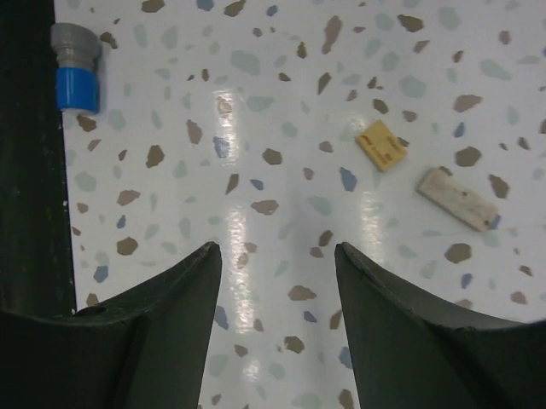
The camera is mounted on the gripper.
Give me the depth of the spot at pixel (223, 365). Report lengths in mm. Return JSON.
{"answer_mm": 263}

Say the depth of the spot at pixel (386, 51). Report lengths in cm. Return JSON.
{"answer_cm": 26}

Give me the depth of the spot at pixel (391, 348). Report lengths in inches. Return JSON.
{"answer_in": 3}

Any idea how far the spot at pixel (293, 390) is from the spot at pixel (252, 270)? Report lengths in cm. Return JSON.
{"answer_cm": 10}

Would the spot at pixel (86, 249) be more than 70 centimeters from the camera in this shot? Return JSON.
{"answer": false}

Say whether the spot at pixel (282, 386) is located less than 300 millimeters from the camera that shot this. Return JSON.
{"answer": true}

